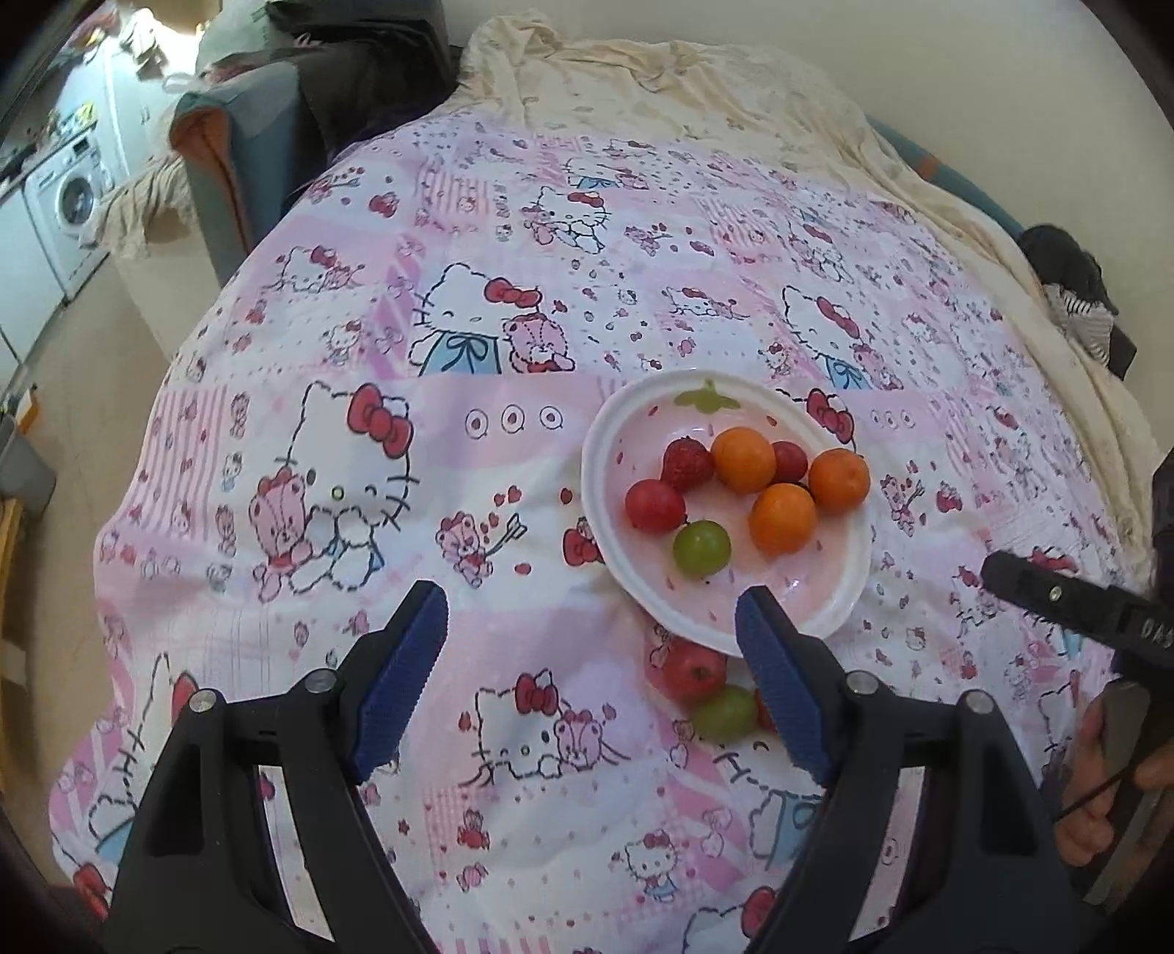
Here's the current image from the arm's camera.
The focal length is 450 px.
the green grape located at (698, 544)_width: 0.032 metres
closest between the pink cartoon-cat bedspread located at (376, 412) and the red tomato located at (695, 671): The red tomato
